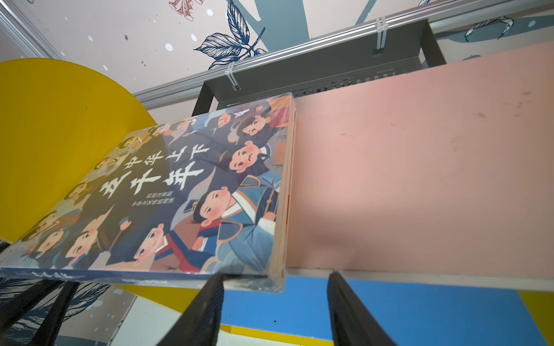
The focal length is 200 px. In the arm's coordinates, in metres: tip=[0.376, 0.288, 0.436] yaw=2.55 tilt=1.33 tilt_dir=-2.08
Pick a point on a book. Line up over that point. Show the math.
Book: at (176, 213)
Spot straight below the gripper: (274, 280)
Offset right in the image ~ -0.066 m
Offset up in the image ~ 0.044 m
Image right, in the arm's axes = (cos(yaw), sin(yaw)) = (cos(2.55), sin(2.55)) = (-0.830, 0.558)
Image up, in the arm's axes = (-sin(yaw), cos(yaw)) = (-0.558, -0.830)
Move = offset right * image right + offset up * image up = -0.066 * (-0.830, 0.558) + 0.044 * (-0.558, -0.830) = (0.030, -0.073) m
New position = tip + move = (0.376, 0.288) + (0.030, -0.073) = (0.406, 0.215) m
Length of the move = sqrt(0.030**2 + (-0.073)**2) = 0.079 m
Lined up before the move (within 0.02 m)? 0.079 >= 0.02, so no
